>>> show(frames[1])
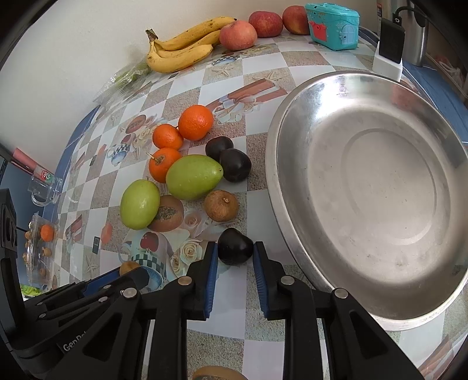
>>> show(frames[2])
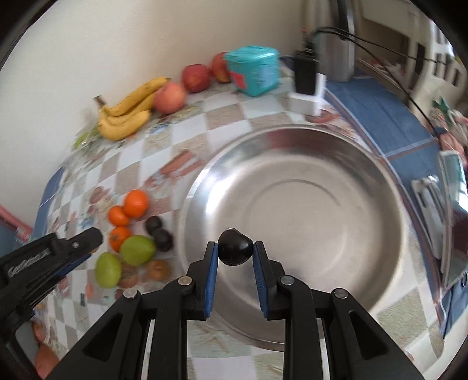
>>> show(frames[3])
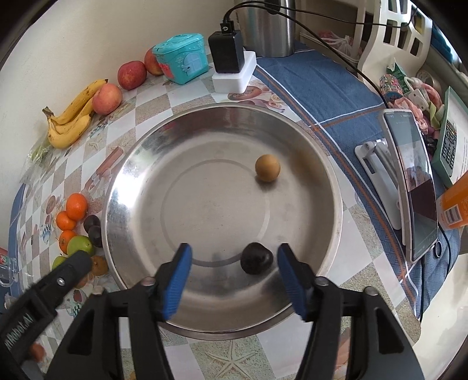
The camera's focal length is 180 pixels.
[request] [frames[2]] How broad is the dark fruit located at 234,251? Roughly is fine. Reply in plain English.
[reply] To fit around the dark fruit located at 234,251, the fingers should spread 26 millimeters.
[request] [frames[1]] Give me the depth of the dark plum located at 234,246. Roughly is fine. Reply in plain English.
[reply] Along the camera's viewing axis, the dark plum located at 234,246 is 119 millimeters out.
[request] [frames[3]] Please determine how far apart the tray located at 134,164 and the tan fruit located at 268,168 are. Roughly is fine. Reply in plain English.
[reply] The tan fruit located at 268,168 lies at a distance from the tray located at 134,164 of about 149 millimeters.
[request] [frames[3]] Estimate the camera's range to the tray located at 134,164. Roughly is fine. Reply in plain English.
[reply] Seen from the camera, the tray located at 134,164 lies at a depth of 184 millimeters.
